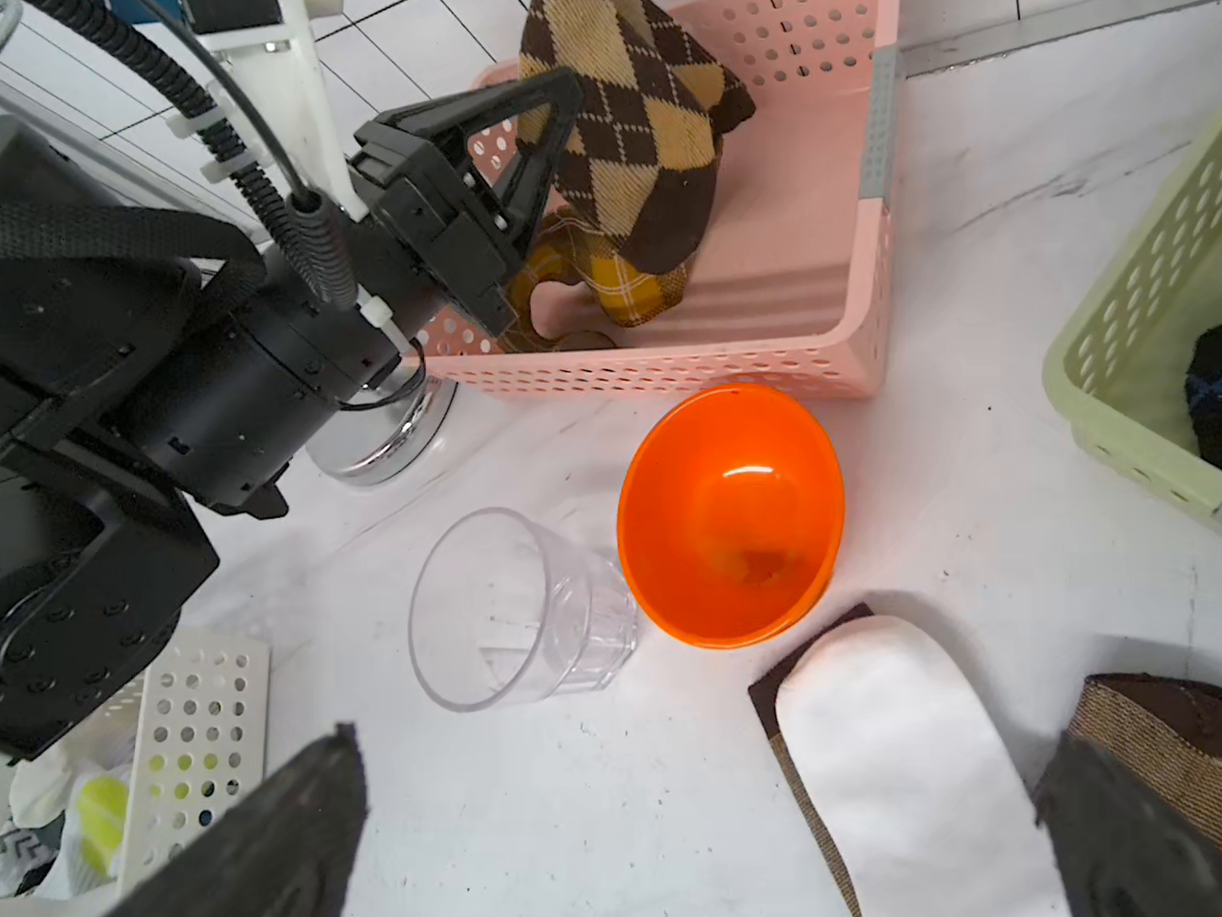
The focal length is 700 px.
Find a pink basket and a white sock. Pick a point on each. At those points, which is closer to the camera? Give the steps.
Pink basket: pixel (778, 316), depth ≈ 40.3 cm
White sock: pixel (903, 762), depth ≈ 29.1 cm
Comparison: 29.1 < 40.3
Closer to the camera: white sock
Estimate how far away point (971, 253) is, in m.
0.365
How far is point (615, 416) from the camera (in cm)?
43.4
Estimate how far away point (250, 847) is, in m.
0.072
